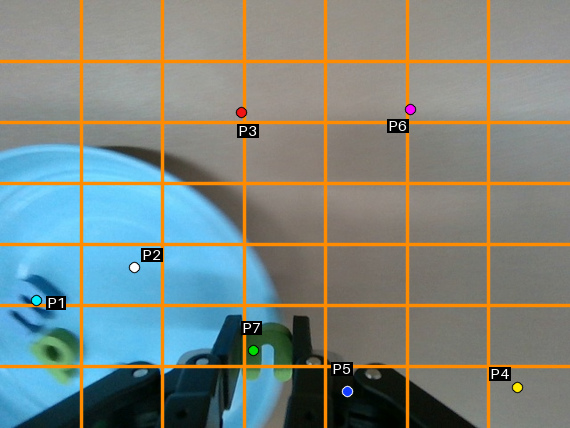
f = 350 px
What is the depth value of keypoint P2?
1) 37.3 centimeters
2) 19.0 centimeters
2) 19.0 centimeters

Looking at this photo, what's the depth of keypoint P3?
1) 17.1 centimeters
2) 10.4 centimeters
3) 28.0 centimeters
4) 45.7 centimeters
1) 17.1 centimeters

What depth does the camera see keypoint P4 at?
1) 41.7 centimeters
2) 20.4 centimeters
2) 20.4 centimeters

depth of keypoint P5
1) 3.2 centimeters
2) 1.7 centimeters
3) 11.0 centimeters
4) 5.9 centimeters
3) 11.0 centimeters

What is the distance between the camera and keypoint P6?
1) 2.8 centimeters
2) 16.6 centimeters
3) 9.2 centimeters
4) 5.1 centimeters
2) 16.6 centimeters

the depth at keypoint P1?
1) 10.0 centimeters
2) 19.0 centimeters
2) 19.0 centimeters

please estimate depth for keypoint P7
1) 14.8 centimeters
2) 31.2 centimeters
1) 14.8 centimeters

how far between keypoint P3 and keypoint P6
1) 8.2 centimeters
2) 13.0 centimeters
1) 8.2 centimeters

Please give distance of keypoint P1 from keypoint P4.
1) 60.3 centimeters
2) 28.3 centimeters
2) 28.3 centimeters

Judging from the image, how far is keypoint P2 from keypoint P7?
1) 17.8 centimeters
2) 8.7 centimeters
2) 8.7 centimeters

